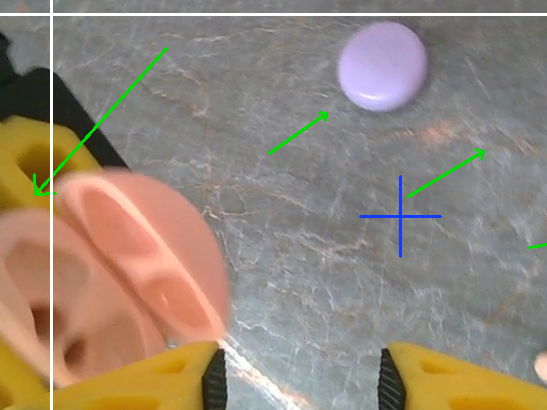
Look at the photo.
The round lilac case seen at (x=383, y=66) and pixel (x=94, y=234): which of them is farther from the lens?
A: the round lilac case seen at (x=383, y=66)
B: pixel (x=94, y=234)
A
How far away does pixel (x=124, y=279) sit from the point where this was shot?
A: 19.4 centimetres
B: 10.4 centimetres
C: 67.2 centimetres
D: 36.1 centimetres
B
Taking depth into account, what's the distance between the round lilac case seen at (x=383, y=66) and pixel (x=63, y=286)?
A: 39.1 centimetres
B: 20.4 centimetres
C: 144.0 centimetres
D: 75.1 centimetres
B
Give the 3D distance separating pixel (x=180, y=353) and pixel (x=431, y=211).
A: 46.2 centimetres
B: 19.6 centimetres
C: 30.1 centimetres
B
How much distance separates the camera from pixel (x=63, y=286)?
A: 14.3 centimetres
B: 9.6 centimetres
B
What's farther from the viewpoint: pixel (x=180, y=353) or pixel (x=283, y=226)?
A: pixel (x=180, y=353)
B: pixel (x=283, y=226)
B
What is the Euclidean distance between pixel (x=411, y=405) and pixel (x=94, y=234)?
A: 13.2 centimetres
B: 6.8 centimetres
B
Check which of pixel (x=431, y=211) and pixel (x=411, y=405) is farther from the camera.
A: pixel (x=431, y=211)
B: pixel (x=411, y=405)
A
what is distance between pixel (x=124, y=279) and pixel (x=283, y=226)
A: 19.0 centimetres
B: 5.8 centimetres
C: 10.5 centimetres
A
